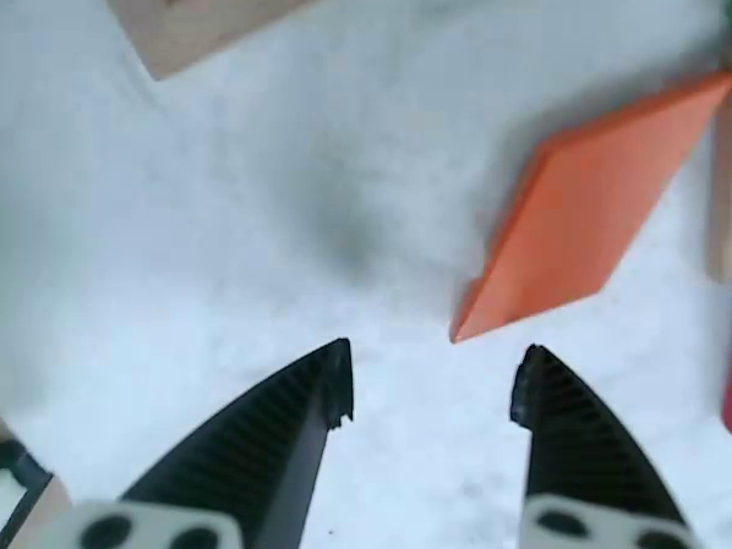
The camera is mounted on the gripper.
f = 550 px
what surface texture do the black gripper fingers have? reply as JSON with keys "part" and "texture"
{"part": "black gripper fingers", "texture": "ridged"}

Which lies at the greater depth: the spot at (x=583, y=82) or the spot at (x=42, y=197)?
spot at (x=42, y=197)

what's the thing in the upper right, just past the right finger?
a flat orange parallelogram-shaped piece

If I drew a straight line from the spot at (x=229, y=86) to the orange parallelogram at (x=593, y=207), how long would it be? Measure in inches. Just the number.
3.2

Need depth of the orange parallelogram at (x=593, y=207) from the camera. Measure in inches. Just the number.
4.6

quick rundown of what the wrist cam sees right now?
Open black gripper fingers are over a whitish surface, with a flat orange slanted piece ahead and to the right. Wooden-looking pieces are cut off at the top left and right edges, and there's a bit of something red at the right edge. Nothing is between the fingertips.

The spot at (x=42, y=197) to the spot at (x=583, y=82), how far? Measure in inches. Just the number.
4.8

